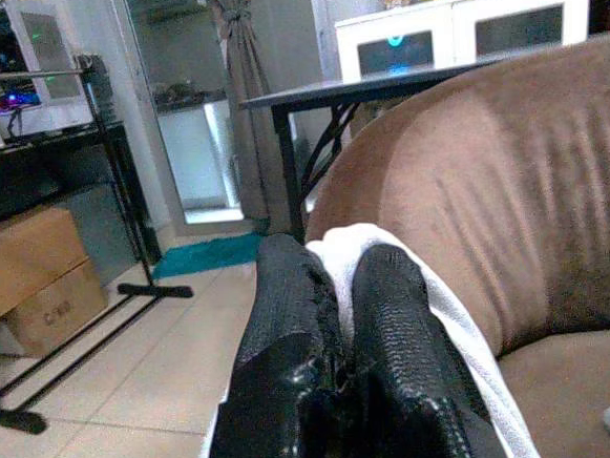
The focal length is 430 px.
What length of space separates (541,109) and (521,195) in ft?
0.40

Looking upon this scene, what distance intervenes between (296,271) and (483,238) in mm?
481

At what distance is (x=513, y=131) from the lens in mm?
549

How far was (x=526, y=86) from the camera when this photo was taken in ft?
1.87

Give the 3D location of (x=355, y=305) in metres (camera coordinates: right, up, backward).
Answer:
(0.009, -0.013, -0.075)

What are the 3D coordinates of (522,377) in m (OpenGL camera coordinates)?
(0.258, -0.176, -0.509)

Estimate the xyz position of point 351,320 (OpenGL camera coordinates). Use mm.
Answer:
(8, -16, -74)

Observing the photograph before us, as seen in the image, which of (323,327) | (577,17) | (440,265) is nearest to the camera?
(323,327)

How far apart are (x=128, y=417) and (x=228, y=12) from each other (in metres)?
1.44

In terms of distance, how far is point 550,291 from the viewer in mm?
552

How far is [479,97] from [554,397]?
37.7 centimetres

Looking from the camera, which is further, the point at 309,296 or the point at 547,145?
the point at 547,145

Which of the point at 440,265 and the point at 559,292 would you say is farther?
the point at 559,292

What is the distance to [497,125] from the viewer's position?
0.55 metres

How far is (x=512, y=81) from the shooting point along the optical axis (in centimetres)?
57.7

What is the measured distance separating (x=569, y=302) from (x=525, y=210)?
0.14 meters

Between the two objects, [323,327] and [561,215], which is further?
[561,215]

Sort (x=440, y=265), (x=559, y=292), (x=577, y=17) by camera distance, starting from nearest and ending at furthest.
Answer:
(x=440, y=265) → (x=559, y=292) → (x=577, y=17)

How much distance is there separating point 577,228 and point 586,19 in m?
0.98

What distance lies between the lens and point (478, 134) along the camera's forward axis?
0.54m

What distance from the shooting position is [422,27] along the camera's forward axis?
1283mm

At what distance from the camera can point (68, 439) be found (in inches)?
41.54

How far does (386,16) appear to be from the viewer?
1291mm
